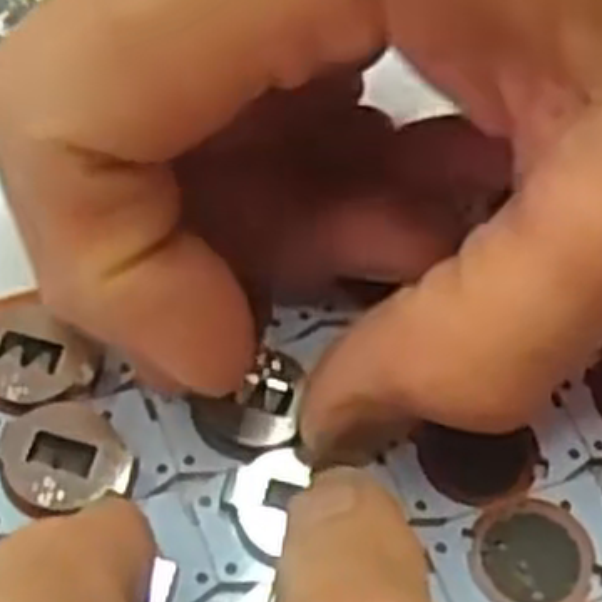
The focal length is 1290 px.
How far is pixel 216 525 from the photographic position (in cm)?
18.8

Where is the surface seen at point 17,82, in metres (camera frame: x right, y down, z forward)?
(-0.035, -0.027, 0.158)

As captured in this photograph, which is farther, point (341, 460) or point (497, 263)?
point (341, 460)

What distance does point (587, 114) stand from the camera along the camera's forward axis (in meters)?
0.16

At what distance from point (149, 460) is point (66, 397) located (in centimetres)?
1.6

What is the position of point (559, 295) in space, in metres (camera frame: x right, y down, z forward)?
(0.033, -0.001, 0.165)

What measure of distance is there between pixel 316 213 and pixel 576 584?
0.07m

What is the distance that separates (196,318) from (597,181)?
5.5cm

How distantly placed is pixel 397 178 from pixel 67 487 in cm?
6.6

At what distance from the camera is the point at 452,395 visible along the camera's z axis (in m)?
0.17

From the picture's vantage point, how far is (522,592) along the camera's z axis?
186 mm

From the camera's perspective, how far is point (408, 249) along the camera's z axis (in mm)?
194

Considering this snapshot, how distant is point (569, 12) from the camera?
0.15m

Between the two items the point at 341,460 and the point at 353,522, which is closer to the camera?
the point at 353,522

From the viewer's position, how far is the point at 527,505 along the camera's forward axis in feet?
0.64

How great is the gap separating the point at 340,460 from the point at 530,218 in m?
0.05

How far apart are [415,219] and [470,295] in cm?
2.7

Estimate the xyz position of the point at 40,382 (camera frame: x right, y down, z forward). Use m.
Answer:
(-0.039, 0.012, 0.193)

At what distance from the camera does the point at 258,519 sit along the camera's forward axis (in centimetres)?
18.6

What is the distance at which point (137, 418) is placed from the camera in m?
0.20
